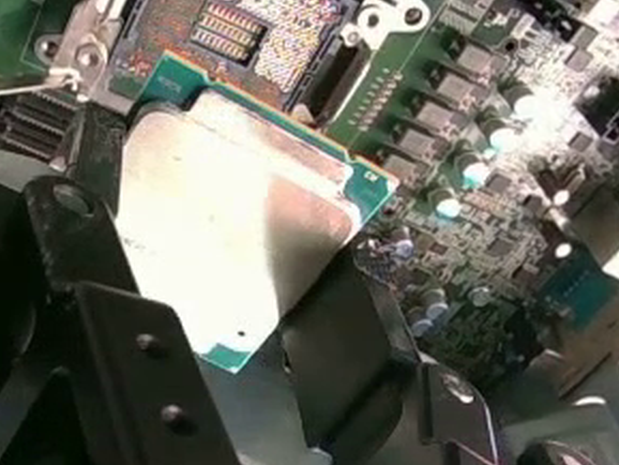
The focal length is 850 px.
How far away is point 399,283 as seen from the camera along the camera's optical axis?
31.3cm

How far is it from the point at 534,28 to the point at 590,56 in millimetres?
20

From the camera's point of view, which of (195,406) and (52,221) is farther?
(52,221)

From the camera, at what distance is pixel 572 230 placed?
0.308 meters

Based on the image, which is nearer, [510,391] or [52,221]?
[52,221]

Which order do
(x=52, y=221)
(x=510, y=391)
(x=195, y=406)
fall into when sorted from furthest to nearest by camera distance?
(x=510, y=391)
(x=52, y=221)
(x=195, y=406)

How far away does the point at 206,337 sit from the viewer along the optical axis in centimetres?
15.4

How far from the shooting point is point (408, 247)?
302 mm

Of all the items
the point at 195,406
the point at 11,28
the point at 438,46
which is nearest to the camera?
the point at 195,406

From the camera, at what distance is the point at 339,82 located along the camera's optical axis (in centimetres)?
27.0

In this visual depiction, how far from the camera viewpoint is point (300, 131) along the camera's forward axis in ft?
0.465

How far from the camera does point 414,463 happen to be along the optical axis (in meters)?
0.109

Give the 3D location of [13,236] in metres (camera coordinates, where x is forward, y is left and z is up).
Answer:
(0.106, 0.038, 0.000)

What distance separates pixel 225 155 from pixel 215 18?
0.127m

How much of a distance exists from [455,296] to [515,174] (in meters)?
0.053

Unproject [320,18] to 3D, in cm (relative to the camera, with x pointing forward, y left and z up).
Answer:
(25.7, -0.2, 6.3)

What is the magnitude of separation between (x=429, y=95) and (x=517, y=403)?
0.125 m

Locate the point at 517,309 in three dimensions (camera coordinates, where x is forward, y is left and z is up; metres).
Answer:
(0.332, -0.076, -0.029)

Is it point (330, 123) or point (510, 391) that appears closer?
point (330, 123)

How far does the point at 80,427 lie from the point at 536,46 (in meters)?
0.226

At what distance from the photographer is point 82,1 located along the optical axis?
0.246 m

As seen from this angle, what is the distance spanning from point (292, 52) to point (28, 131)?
3.40 inches

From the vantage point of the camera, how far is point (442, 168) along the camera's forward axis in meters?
0.293
